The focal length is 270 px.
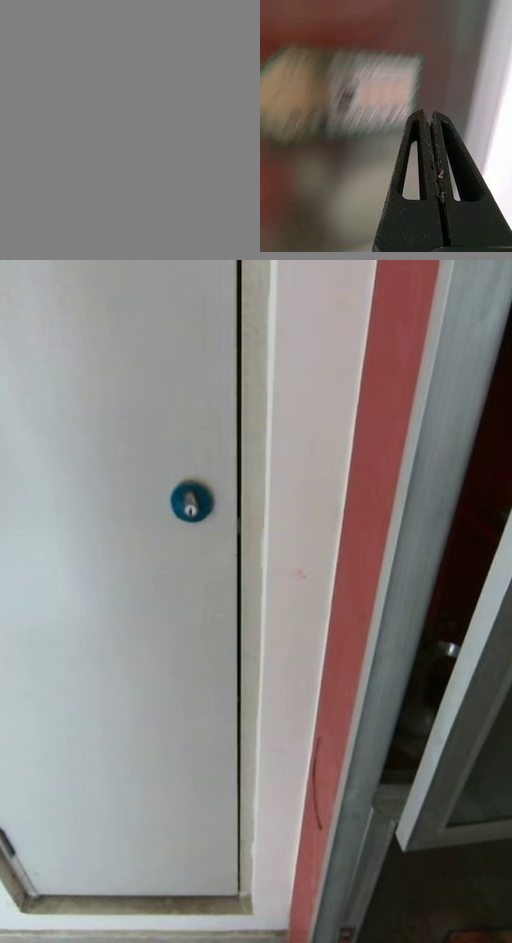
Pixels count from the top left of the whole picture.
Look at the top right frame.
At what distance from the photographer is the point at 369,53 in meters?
0.387

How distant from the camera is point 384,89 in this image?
1.353 feet

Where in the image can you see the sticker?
(330,94)

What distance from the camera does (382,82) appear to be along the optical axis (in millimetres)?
408

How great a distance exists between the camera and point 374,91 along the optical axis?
1.339 ft

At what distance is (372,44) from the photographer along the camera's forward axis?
385mm

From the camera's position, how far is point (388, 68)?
15.92 inches

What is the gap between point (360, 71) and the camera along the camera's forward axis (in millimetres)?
391

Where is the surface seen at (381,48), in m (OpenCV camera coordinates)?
(-0.006, -0.111, 0.392)

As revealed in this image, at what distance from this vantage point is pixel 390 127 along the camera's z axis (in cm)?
42.7
